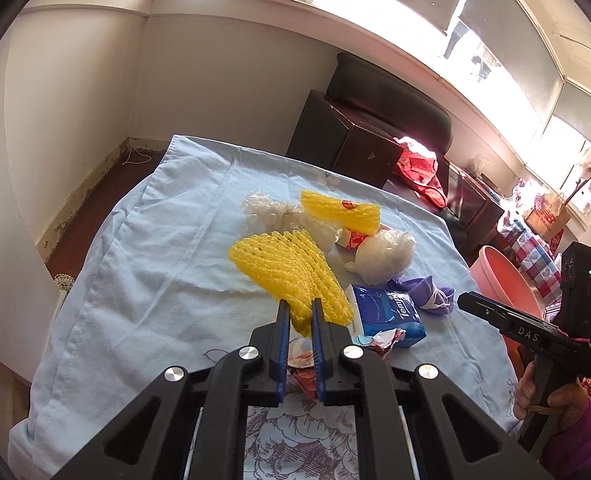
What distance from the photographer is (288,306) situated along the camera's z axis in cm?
11.2

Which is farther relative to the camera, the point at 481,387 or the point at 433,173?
the point at 433,173

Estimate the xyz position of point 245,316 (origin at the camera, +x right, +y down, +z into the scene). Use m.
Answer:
(-0.039, 0.059, 0.177)

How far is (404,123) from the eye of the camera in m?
1.071

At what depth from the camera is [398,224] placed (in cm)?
38.3

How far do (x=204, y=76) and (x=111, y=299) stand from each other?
48.51 inches

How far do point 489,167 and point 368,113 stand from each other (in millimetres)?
1456

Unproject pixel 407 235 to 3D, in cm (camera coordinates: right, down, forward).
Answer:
(11.2, -0.5, 22.6)

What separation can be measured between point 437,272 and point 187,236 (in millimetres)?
340

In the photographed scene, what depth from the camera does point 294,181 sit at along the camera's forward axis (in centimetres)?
35.5

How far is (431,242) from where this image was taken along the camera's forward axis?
0.379 metres

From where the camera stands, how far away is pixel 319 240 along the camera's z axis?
9.33 inches

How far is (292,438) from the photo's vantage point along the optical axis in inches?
4.57

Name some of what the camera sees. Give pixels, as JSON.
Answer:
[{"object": "yellow foam net", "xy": [287, 272]}]

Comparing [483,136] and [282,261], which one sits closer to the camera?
[282,261]

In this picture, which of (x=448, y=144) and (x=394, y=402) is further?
(x=448, y=144)

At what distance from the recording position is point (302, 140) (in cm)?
103.2

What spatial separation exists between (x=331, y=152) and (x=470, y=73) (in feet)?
4.830
